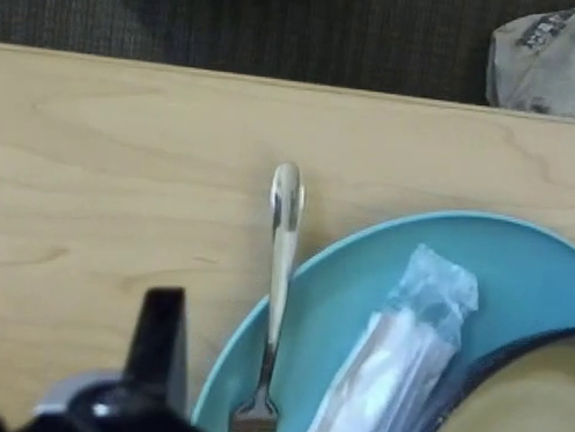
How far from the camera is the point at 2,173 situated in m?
0.366

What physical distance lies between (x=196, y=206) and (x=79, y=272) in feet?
0.201

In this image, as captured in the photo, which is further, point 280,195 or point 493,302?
point 493,302

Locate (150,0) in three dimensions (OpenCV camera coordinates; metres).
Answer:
(-0.202, -0.317, 1.247)

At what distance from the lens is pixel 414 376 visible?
0.429 metres

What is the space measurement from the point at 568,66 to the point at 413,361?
39.04 inches

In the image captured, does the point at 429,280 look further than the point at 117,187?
Yes

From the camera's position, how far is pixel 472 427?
1.454 ft

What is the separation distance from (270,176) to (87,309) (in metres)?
0.105

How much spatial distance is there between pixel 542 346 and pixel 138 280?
187 millimetres

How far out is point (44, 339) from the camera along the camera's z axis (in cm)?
38.3

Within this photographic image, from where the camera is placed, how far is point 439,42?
1388mm

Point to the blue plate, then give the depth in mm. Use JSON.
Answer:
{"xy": [524, 262], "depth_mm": 442}

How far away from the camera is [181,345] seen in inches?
5.40

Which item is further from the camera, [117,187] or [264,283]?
[264,283]

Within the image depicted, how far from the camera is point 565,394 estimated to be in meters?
0.454

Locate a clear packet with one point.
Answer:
(391, 361)

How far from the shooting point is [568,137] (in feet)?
1.463

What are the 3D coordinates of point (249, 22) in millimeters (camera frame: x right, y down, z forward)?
(-59, -295, 1297)
